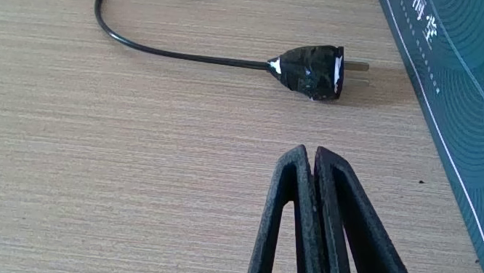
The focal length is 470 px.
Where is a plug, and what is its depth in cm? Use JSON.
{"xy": [310, 66], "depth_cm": 25.7}
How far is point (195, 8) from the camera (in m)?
0.31
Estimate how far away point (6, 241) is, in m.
0.23
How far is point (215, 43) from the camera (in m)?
0.29
